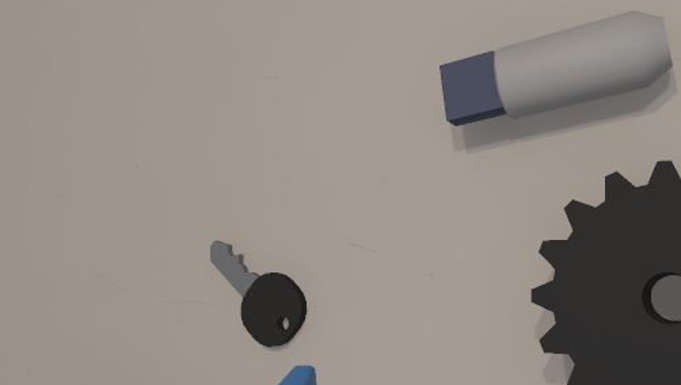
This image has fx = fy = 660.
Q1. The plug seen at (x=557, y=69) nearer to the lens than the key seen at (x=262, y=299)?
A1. yes

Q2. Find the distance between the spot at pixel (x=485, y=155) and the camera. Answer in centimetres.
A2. approx. 16.9 centimetres

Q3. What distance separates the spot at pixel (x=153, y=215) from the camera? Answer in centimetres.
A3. approx. 22.6 centimetres

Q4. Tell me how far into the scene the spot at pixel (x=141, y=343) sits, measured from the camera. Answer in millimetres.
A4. approx. 221 millimetres

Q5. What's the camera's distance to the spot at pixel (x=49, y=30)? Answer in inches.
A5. approx. 10.5 inches

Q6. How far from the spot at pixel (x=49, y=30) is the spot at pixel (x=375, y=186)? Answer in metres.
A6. approx. 0.157 metres

